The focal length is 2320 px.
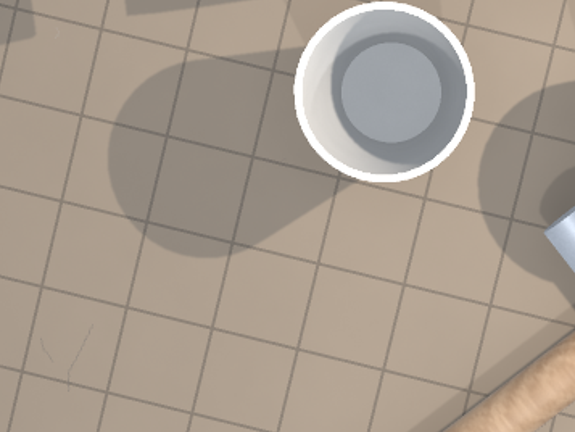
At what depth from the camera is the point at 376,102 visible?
102.8cm

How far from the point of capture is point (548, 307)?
3.384 feet

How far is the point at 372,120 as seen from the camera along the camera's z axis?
102.9cm

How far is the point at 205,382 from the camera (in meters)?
1.04

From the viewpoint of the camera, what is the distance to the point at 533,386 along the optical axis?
101.0 cm

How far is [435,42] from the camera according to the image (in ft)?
3.15
